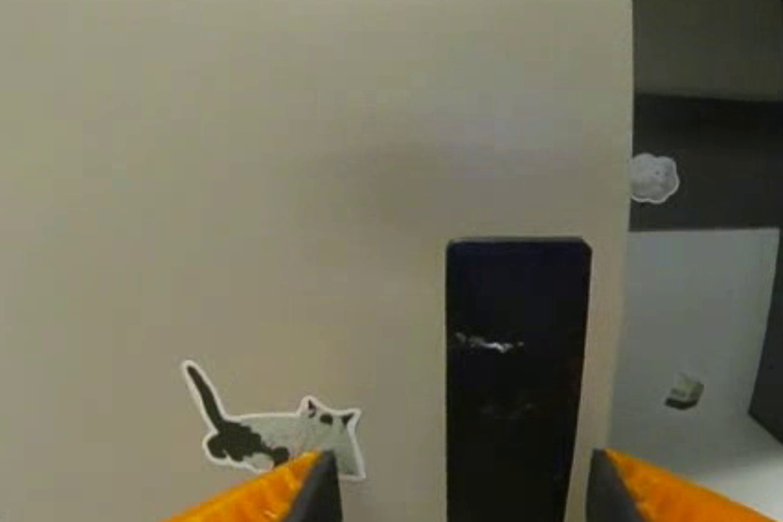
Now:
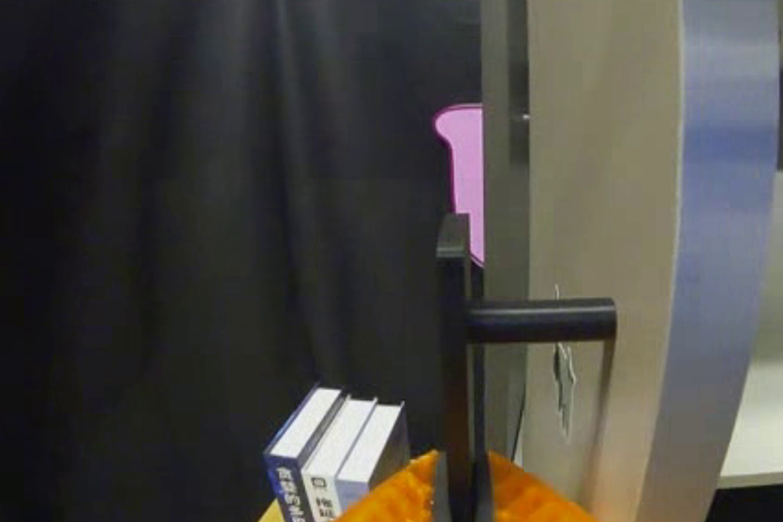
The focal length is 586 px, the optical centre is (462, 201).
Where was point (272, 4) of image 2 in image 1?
hidden
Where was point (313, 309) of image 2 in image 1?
hidden
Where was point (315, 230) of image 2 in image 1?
hidden
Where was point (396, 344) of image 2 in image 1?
hidden
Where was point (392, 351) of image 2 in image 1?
hidden
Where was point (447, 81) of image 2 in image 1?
hidden
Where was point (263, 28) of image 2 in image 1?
hidden
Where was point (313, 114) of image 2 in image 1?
hidden
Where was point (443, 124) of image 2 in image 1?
hidden
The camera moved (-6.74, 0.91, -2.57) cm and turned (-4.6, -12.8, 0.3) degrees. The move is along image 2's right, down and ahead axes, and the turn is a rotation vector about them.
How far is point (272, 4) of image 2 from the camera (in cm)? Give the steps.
Match in image 1: hidden, so can't triangulate
Depth by eye ≈ 31.4 cm
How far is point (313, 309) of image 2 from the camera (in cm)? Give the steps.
Match in image 1: hidden, so can't triangulate
Depth by eye ≈ 33.2 cm
